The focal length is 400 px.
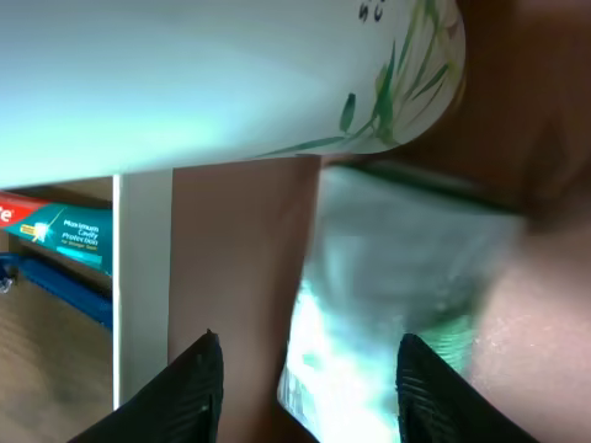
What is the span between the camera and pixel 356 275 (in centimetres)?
14.5

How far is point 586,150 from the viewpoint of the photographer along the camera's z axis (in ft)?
0.372

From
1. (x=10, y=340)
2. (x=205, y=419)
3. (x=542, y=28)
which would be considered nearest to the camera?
(x=205, y=419)

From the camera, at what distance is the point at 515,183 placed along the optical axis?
0.403 ft

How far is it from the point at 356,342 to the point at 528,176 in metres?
0.083

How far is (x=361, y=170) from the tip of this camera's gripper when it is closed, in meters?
0.074

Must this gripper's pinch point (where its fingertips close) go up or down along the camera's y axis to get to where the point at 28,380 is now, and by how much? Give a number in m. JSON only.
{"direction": "down", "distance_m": 0.069}

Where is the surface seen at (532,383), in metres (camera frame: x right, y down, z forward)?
(0.078, 0.053, 0.128)

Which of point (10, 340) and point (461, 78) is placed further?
point (10, 340)

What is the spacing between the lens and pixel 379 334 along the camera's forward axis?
0.146 meters

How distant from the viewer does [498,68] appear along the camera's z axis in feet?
0.394

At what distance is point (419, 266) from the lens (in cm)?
13.7

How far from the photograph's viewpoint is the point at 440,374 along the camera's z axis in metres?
0.072

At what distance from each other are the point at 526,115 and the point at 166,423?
0.408ft

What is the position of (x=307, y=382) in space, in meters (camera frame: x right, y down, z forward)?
(0.005, 0.065, 0.161)

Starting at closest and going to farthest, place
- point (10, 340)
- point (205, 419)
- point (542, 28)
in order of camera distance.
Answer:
point (205, 419), point (542, 28), point (10, 340)

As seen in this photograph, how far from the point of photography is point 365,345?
14.8 centimetres

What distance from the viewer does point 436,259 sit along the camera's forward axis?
0.135 meters

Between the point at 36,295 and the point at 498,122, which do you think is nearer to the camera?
the point at 498,122

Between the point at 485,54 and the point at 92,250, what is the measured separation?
0.186 m

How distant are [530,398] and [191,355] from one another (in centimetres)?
11.4

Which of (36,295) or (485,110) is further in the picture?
(36,295)

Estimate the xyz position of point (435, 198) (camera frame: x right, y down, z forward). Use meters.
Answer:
(0.047, -0.008, 0.133)

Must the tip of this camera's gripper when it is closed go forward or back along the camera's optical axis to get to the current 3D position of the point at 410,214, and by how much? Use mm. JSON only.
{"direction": "forward", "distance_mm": 41}

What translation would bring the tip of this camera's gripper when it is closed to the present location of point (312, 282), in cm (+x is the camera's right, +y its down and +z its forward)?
(0.3, -1.1, 5.7)

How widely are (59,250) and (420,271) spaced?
17.6cm
